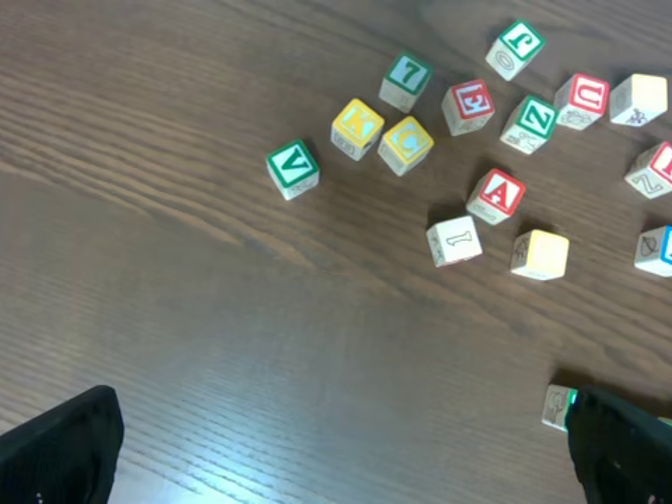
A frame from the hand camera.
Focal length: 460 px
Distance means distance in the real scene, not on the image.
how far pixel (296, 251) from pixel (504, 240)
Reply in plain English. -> A straight line from pixel (296, 251) to pixel (504, 240) would be 6.7 in long.
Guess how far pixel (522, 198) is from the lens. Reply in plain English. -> The distance between the lens and pixel (522, 198) is 14.9 in.
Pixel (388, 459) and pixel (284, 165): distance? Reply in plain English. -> Pixel (388, 459) and pixel (284, 165) are 9.1 in apart.
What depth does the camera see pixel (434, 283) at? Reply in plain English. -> The depth of pixel (434, 283) is 14.2 in.
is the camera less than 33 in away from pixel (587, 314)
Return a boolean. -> True
